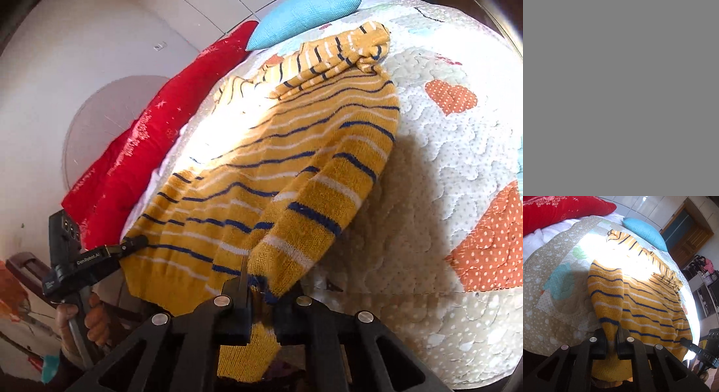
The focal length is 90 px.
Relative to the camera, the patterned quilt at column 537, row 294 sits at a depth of 111 millimeters.
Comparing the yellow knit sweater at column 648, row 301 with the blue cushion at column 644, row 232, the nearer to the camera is the yellow knit sweater.
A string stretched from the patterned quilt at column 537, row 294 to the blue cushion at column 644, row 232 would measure 731 millimeters.
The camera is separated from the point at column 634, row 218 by 556 millimeters.
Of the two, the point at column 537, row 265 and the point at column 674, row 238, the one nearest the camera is the point at column 537, row 265.
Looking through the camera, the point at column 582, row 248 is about 239 millimeters away.
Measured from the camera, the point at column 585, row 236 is 281 millimeters away.
